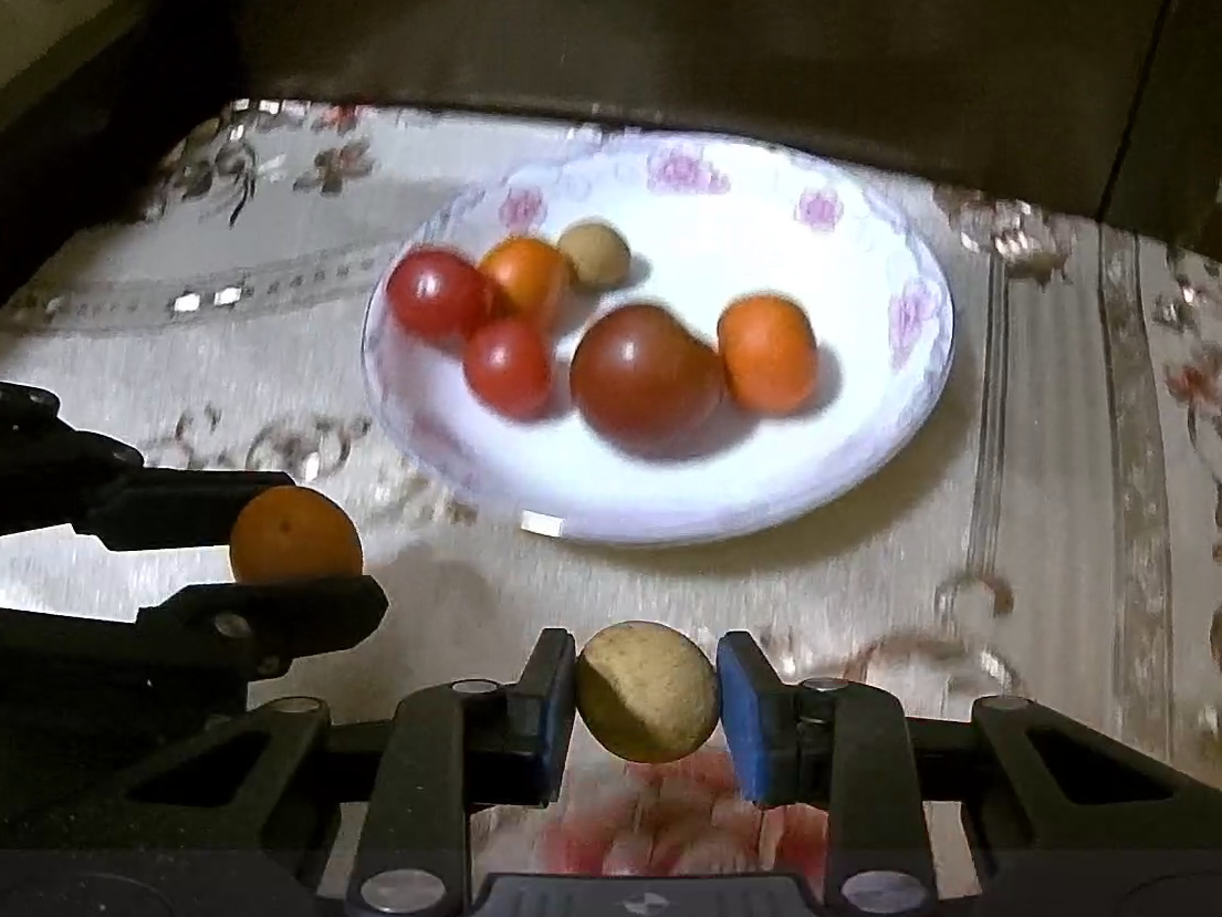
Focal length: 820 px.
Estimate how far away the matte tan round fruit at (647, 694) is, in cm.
13.9
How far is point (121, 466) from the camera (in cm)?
14.7
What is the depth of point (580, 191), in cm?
29.7
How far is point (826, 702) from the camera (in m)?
0.099
